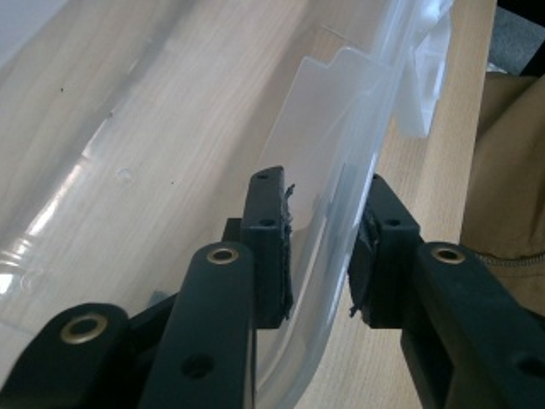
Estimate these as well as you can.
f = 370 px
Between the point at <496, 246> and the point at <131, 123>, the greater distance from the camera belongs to the point at <496, 246>.
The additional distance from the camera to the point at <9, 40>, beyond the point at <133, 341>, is twelve centimetres.
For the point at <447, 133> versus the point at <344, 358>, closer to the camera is the point at <344, 358>.
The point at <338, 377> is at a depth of sixteen centimetres.
